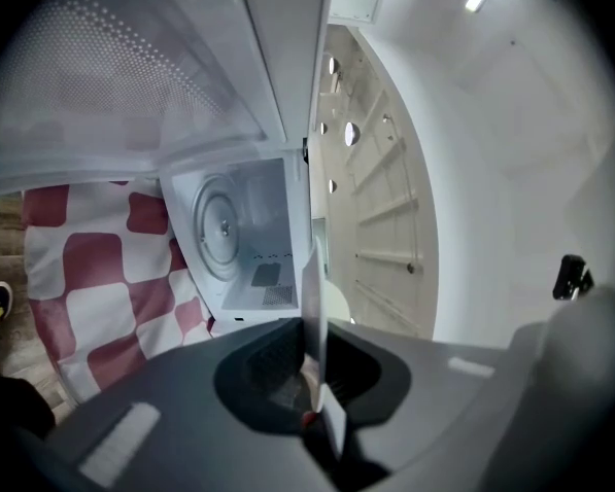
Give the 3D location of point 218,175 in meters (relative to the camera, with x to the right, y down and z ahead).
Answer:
(-0.216, -0.172, 0.327)

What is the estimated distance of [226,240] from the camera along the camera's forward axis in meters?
0.37

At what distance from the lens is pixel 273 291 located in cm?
37.6

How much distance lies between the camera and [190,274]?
0.28 meters

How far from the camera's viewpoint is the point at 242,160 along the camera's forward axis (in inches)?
6.92

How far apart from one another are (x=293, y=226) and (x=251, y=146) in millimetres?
130

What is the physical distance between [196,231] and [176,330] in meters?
0.19

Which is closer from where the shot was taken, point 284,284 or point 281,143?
point 281,143

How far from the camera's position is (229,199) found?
0.39 m

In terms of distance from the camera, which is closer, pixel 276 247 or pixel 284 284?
pixel 284 284

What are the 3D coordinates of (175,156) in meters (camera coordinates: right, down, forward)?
(-0.159, -0.107, 0.136)

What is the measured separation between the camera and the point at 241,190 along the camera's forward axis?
44.3cm

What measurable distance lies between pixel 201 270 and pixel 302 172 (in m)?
0.27

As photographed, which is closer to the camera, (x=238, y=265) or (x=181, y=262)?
(x=181, y=262)

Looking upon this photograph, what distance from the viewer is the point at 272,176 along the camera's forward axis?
43.1 cm

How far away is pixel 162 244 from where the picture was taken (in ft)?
0.69

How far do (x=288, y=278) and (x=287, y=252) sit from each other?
143 mm

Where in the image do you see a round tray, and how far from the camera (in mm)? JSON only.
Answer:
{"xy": [218, 219], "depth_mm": 339}
